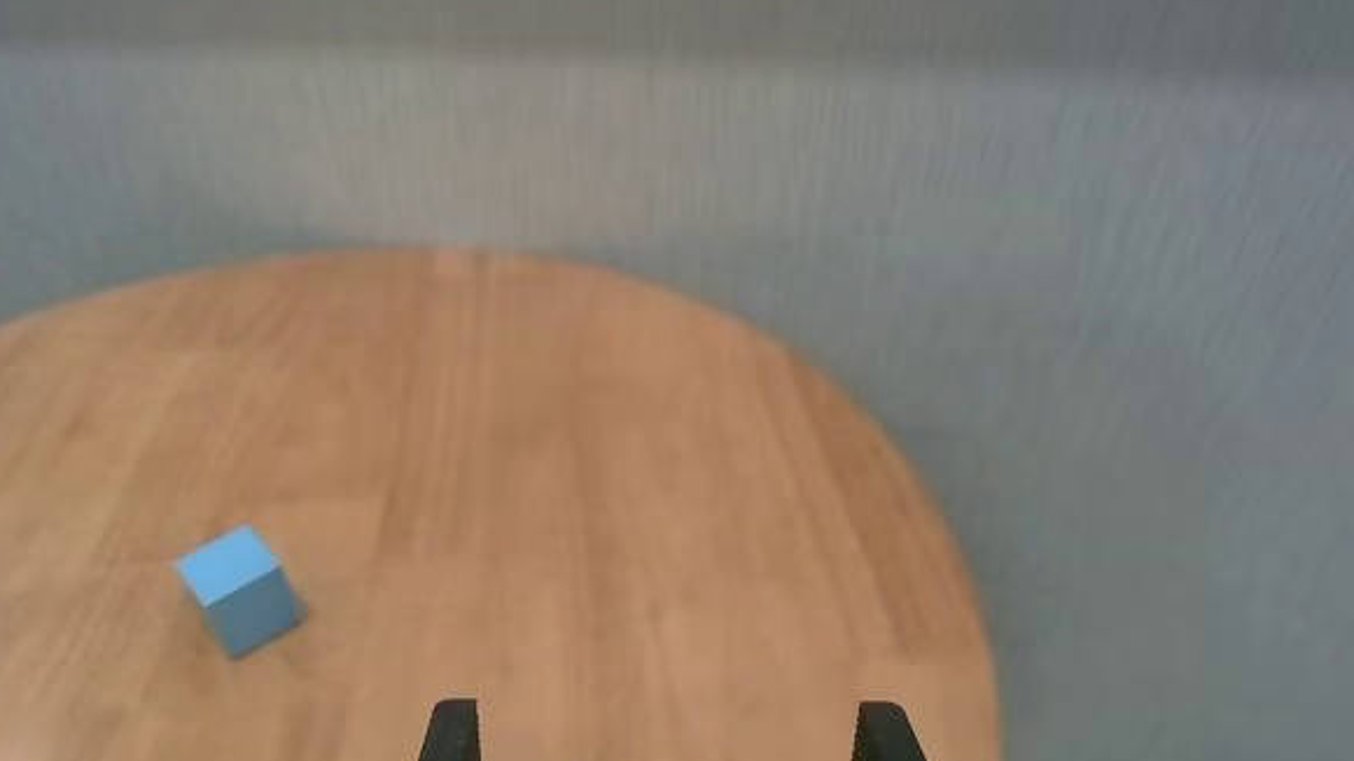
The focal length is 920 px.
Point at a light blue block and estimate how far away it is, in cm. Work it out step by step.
Position in the image: (236, 582)
Edges: (214, 541), (269, 638)
Apparent size = sqrt((269 - 214)^2 + (638 - 541)^2) = 112 px
Physical size: about 4.2 cm
Depth = focal length * physical size / apparent size = 920 * 4.2 / 112 = 34.5 cm
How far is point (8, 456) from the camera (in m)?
0.442
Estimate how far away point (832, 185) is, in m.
0.517
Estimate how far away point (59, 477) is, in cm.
42.8
